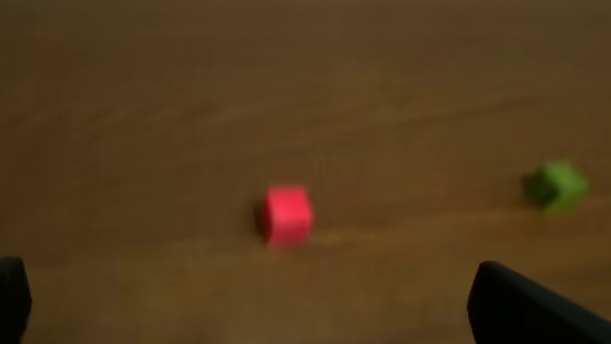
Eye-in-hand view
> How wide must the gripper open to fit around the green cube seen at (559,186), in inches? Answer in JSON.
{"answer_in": 1.7}
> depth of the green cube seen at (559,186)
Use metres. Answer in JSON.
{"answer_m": 0.352}
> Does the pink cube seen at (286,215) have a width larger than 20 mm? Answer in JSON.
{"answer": true}
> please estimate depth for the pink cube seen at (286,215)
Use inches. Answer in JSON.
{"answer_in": 11.6}
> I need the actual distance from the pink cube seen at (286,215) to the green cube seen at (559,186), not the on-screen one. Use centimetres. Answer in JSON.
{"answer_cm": 22.5}
